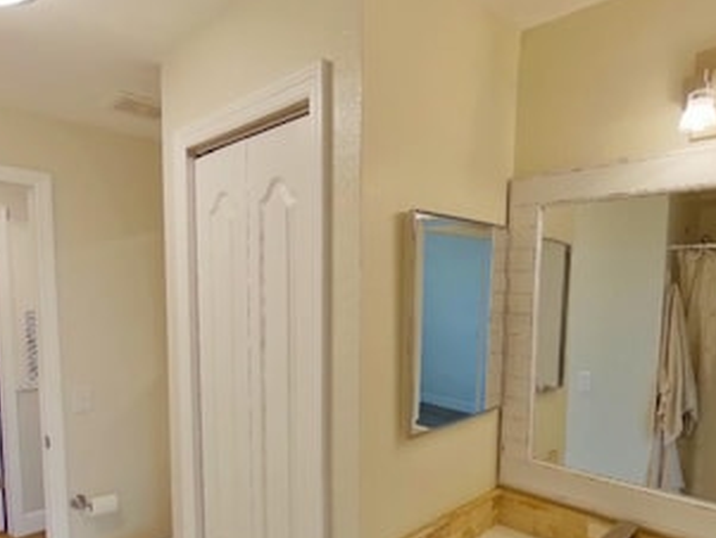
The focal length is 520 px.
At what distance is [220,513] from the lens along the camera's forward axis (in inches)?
60.6

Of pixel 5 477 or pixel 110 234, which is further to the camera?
pixel 5 477

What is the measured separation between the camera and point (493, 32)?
151cm

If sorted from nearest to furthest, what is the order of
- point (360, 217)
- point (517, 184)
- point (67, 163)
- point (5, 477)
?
1. point (360, 217)
2. point (517, 184)
3. point (67, 163)
4. point (5, 477)

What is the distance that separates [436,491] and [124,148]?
6.97 feet

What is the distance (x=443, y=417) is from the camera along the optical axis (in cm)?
130

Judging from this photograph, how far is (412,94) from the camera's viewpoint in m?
1.24

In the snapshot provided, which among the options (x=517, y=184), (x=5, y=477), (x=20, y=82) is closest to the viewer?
(x=517, y=184)

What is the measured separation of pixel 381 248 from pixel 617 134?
2.41 ft

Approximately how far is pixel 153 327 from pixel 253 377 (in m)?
1.43

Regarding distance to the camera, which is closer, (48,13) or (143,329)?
(48,13)

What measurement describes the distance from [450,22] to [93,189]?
5.98 feet

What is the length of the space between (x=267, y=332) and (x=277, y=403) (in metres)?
0.19

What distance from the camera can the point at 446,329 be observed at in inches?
51.8

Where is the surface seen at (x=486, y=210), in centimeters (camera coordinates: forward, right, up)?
(149, 37, 15)

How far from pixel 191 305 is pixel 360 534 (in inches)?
35.1

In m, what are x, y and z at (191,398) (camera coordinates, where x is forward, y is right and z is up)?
(1.63, -0.52, -0.43)

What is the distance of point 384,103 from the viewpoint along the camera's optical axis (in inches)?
45.9

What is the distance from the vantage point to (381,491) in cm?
114

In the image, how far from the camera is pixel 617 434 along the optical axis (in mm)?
1347

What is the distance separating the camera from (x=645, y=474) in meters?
1.27

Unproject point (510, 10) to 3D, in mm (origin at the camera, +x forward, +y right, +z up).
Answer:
(1510, 427, 682)

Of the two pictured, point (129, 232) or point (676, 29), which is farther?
point (129, 232)
